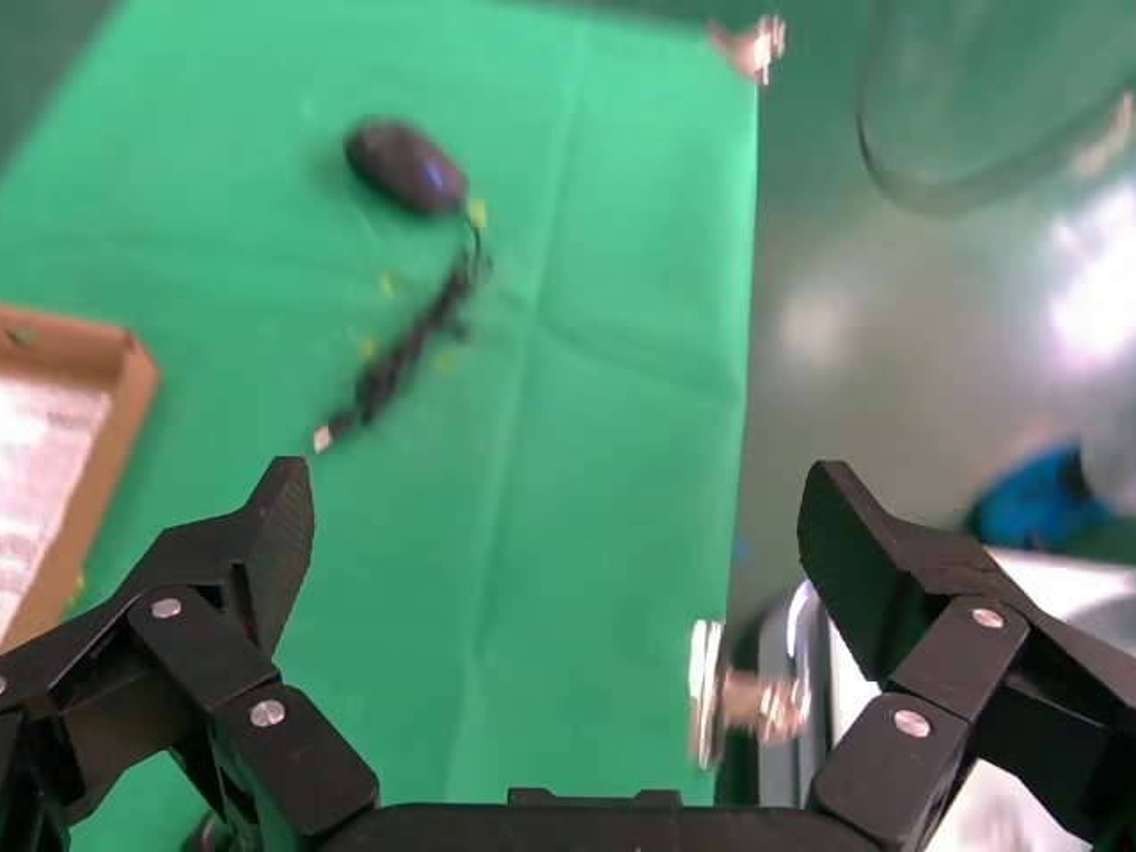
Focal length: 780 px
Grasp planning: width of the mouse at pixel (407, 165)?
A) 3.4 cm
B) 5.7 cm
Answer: B)
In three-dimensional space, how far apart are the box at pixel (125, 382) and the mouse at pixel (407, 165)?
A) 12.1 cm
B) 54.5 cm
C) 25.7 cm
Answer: C)
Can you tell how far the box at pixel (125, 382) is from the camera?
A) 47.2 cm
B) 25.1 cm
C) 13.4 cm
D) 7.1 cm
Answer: A)
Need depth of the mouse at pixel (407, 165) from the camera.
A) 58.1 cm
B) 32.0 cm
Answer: A)
